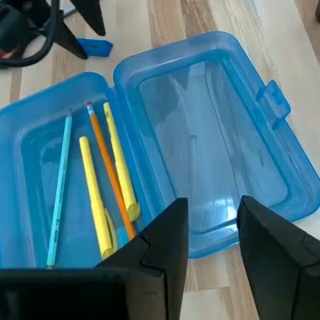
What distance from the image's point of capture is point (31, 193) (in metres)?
0.313

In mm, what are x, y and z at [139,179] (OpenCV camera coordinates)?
(-17, 17, 253)

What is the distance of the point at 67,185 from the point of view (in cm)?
30.7

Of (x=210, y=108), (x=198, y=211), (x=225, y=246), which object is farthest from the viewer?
(x=210, y=108)

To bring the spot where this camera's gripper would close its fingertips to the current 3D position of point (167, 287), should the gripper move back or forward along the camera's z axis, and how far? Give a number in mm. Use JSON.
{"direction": "back", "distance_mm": 49}

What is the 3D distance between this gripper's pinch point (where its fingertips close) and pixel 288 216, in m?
0.150

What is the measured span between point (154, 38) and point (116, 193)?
0.639ft

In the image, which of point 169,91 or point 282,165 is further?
point 169,91

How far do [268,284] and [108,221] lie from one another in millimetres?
215

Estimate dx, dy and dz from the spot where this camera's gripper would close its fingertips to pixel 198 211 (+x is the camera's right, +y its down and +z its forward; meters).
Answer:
(0.015, 0.027, 0.150)

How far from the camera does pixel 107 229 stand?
0.876ft

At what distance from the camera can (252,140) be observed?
27.0 cm

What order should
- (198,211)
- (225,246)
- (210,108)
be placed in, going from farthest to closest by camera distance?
1. (210,108)
2. (198,211)
3. (225,246)

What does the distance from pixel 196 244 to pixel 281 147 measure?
11.7 centimetres

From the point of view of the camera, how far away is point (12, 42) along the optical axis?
0.245m

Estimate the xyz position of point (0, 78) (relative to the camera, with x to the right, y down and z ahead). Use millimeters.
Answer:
(-207, -106, 394)

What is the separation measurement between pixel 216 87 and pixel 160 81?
62mm

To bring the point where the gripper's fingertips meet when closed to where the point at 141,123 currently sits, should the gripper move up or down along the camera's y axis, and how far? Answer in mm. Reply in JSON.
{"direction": "up", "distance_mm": 56}

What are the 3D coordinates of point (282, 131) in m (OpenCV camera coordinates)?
(0.114, -0.027, 0.258)

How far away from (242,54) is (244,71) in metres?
0.019

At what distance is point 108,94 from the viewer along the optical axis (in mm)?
295

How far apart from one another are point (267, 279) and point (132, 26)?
0.360m

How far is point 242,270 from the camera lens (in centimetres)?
23.2

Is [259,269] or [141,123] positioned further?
[141,123]

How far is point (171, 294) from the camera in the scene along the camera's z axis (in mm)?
67

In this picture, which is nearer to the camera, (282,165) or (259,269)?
(259,269)

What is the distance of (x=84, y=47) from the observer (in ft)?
1.199
